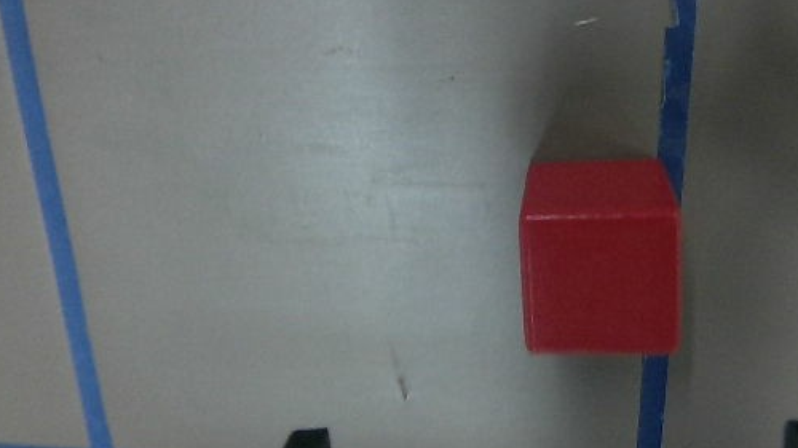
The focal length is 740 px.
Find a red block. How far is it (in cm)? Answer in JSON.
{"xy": [602, 220], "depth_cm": 22.0}
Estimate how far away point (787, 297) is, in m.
0.278
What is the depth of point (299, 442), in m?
0.138
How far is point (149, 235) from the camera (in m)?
0.293
